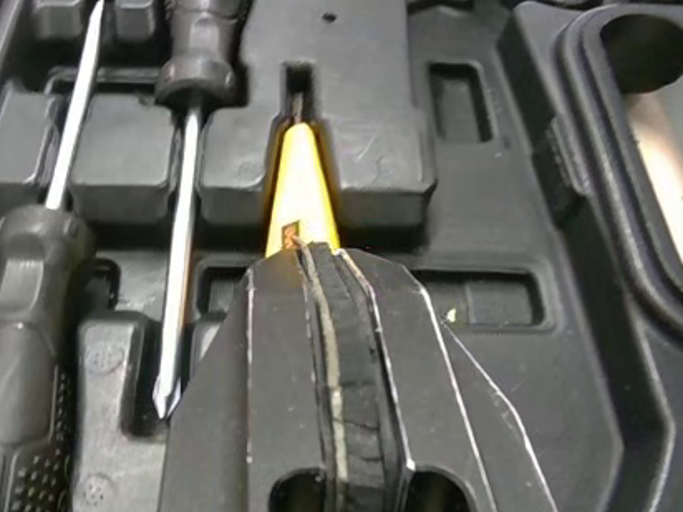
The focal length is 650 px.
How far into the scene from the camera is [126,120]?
0.150 metres

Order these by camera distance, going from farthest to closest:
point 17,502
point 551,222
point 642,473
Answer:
point 551,222, point 642,473, point 17,502

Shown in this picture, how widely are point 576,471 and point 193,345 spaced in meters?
0.076

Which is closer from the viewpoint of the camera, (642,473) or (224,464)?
(224,464)

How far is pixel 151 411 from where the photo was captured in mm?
117

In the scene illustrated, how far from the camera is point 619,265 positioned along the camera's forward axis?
5.41 inches

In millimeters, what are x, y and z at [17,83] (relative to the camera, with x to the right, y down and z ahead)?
(-80, -43, 157)

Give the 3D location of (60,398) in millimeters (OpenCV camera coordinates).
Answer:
(-51, 26, 112)

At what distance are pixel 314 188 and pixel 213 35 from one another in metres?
0.052

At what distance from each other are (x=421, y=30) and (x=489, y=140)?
4.5 cm

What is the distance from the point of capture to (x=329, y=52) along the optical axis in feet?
0.525

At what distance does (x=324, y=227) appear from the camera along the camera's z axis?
0.124 meters

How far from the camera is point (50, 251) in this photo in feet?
0.420

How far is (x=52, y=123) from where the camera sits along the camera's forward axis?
14.9 centimetres

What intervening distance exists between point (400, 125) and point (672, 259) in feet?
0.202

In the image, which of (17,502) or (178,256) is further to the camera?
(178,256)

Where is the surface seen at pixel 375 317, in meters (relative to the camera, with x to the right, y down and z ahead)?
(0.004, 0.007, 0.072)

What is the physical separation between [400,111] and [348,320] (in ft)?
0.289

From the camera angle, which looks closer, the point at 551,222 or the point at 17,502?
the point at 17,502

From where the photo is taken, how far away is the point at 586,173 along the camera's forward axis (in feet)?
0.483

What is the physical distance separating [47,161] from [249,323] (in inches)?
3.77

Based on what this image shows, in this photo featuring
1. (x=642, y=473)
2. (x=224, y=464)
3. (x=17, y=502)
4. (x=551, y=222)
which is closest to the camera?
(x=224, y=464)

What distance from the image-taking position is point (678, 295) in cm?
13.3
